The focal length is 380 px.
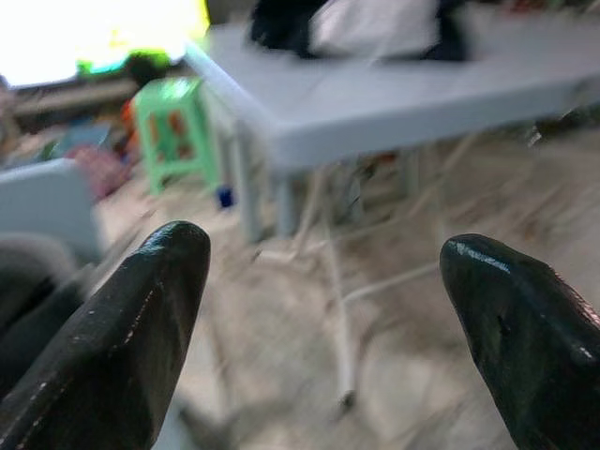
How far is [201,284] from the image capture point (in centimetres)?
9.5

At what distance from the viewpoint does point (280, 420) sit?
867mm

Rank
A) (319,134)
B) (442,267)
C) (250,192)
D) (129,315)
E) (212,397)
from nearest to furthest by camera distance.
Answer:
(129,315) → (442,267) → (319,134) → (212,397) → (250,192)

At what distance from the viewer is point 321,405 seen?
88.8 cm

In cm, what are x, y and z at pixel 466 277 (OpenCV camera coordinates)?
(3.8, 1.2, 8.9)

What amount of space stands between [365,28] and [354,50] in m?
0.03

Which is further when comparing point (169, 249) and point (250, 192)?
point (250, 192)

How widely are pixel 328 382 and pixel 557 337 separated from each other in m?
0.94

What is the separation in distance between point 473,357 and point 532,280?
0.03m

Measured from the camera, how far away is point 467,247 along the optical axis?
0.09 meters

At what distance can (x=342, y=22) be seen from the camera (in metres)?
0.52

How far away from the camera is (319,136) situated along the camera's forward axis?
1.144ft

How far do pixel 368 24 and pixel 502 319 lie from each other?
52.4cm

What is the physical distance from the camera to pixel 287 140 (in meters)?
0.35

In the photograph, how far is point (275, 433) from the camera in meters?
0.85

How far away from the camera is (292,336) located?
1042mm

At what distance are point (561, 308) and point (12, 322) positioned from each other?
428 millimetres

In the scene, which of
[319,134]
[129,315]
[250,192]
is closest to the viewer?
[129,315]

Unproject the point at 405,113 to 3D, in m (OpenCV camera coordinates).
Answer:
(0.099, -0.109, 0.374)

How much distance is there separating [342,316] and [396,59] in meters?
0.63

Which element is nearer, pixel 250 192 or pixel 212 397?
pixel 212 397

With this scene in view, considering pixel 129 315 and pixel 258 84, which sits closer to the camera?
pixel 129 315

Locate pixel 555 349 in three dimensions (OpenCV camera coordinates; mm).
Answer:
(40, 20, 61)
